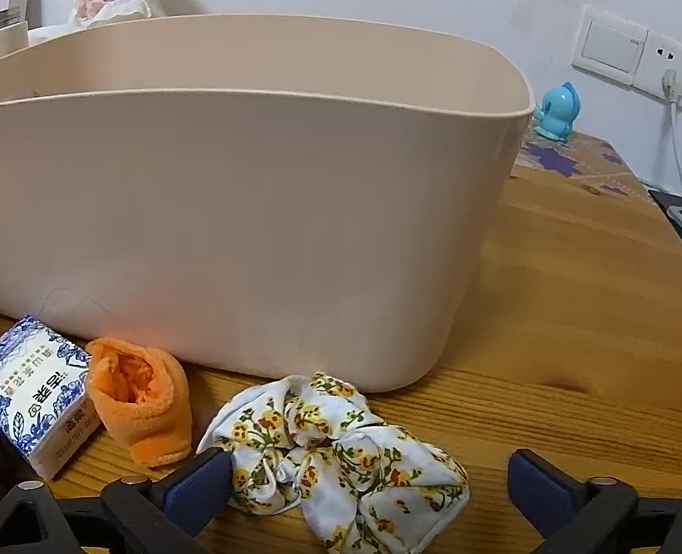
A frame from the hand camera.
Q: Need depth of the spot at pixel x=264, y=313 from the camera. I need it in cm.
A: 15.4 centimeters.
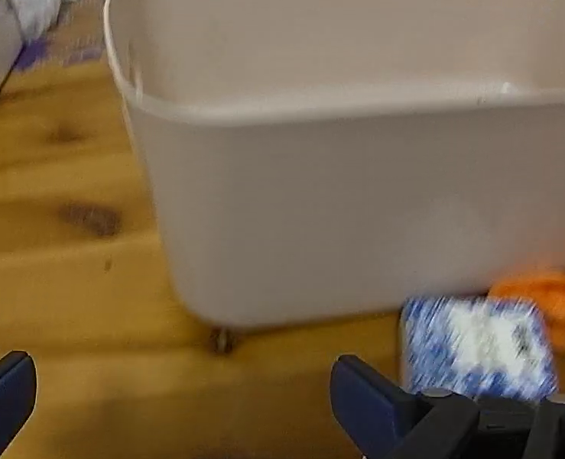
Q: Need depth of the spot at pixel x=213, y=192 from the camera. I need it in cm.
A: 18.0 centimeters.
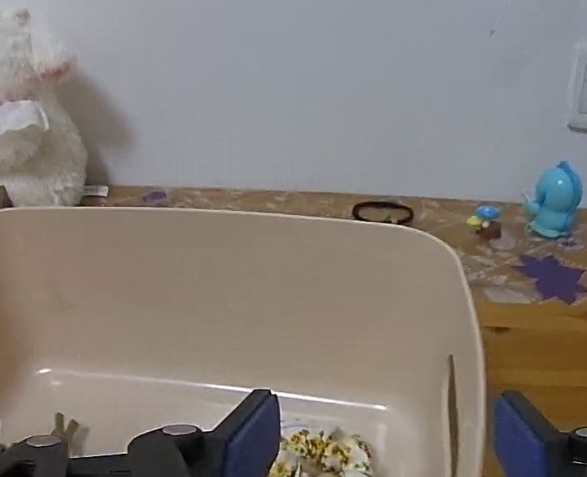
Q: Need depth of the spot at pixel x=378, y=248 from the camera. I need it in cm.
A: 32.1 centimeters.
